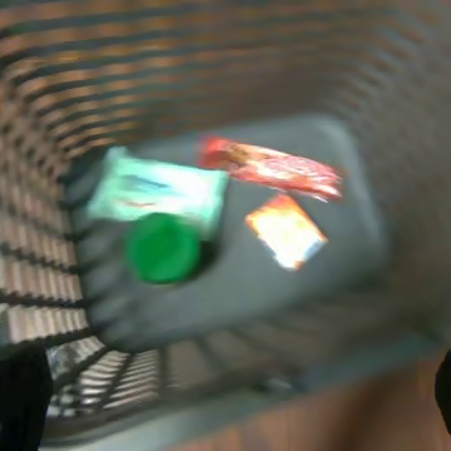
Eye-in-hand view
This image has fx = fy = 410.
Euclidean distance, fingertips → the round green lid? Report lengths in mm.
288

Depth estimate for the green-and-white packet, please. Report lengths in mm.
445

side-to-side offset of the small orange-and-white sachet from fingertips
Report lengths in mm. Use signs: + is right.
50

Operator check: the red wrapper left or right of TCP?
right

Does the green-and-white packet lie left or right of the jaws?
left

